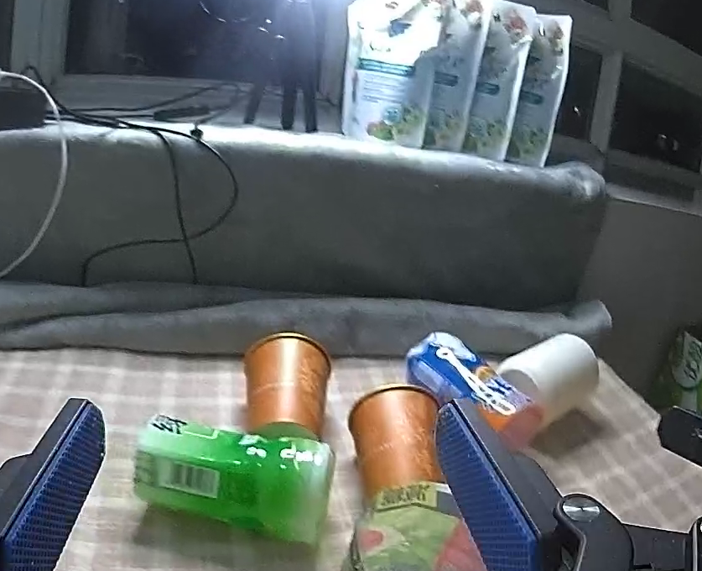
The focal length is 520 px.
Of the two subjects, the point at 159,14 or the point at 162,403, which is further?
the point at 159,14

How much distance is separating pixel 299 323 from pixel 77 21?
100.8cm

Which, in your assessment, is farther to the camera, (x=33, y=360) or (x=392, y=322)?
(x=392, y=322)

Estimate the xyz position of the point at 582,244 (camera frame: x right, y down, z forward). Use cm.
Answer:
(29.8, -4.9, 61.3)

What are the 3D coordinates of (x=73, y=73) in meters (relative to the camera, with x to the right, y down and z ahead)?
(-0.649, -0.510, 1.029)

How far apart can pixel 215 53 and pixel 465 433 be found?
1.22m

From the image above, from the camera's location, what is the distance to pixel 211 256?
48.5 centimetres

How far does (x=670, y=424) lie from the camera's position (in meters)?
0.18

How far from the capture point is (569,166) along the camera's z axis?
0.61 m

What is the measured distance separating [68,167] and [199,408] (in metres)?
0.25

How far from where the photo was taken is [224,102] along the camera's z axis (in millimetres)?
1143

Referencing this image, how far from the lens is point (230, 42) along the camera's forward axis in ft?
3.67

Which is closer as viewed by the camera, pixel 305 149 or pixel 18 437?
pixel 18 437

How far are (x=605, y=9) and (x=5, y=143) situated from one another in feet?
5.36

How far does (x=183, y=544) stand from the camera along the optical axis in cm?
27.8

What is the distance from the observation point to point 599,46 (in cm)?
134.4

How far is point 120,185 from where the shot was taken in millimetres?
433

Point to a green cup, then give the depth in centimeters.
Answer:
[234, 478], 27.7 centimeters
